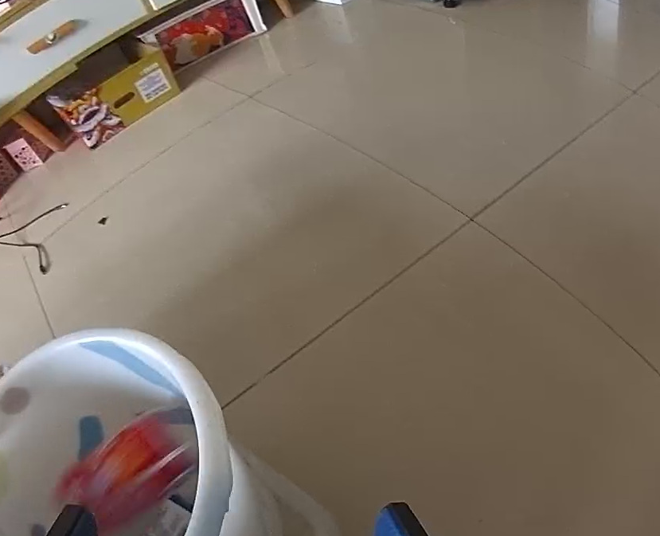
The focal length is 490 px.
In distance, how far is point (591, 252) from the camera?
624 millimetres

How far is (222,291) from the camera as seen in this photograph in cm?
68.6

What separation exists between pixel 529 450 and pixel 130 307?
58.7 centimetres

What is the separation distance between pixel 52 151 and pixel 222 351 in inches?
34.62

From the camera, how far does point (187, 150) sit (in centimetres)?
95.9

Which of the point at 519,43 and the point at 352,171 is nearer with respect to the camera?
the point at 352,171

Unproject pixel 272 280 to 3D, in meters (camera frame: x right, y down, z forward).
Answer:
(-0.079, 0.018, 0.682)

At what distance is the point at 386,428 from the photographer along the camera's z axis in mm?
516

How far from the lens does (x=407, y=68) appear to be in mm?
1012

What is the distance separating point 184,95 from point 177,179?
36.4 cm

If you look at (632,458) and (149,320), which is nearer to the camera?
(632,458)

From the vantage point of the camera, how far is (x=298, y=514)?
0.349 m

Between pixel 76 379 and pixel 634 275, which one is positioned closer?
pixel 76 379

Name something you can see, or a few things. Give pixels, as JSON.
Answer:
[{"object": "can", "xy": [127, 471]}]

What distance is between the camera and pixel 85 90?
40.99 inches

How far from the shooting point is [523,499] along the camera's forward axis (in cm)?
43.9

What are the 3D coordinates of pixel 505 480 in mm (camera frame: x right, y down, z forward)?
(191, 207, 456)

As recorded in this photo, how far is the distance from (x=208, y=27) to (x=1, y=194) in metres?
0.712
